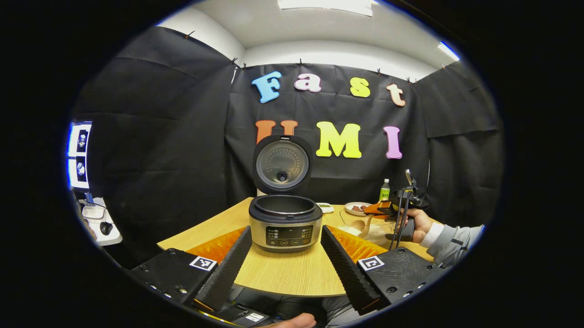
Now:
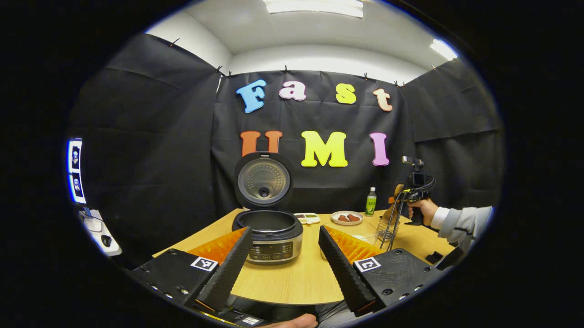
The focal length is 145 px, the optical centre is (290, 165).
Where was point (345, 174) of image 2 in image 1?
[359, 165]
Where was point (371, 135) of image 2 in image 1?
[385, 129]
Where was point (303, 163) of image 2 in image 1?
[317, 152]
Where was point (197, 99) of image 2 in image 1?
[212, 89]
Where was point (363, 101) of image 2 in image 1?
[377, 95]
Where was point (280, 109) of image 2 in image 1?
[296, 99]
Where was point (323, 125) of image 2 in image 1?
[337, 117]
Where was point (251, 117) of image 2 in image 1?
[266, 107]
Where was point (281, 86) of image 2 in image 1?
[296, 78]
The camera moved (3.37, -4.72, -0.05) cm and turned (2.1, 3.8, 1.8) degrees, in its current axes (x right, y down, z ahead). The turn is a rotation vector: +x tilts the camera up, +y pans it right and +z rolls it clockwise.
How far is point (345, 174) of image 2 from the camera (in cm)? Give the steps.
Same point in image 1: (359, 165)
Lens distortion: small
Corrected for the turn = (359, 165) rotated by (-2.1, -3.8, -1.8) degrees = (348, 168)
Parallax in y = 168 - 174 = -6 px, too small to triangulate
Depth by eye ≈ 99.5 cm
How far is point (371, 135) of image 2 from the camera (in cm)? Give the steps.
Same point in image 1: (385, 129)
Lens distortion: too large to triangulate
Depth by eye ≈ 98.7 cm
